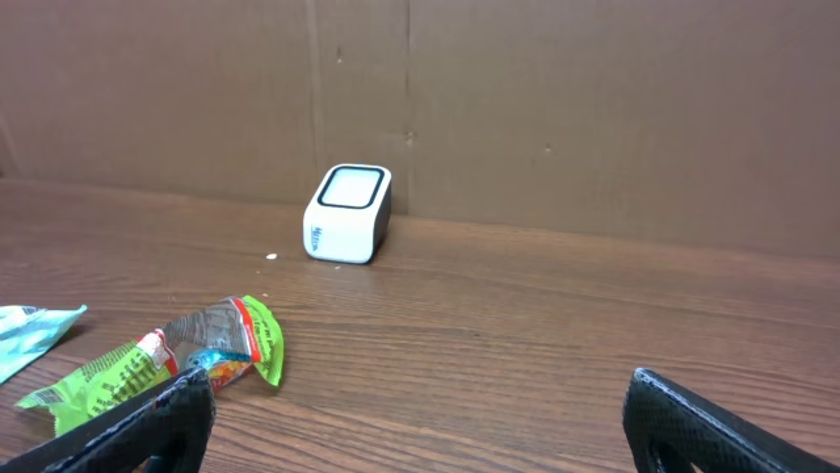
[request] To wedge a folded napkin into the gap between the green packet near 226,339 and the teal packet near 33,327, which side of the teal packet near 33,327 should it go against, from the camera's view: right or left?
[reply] Right.
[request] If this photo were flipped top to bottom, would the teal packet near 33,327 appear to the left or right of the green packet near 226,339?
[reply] Left.
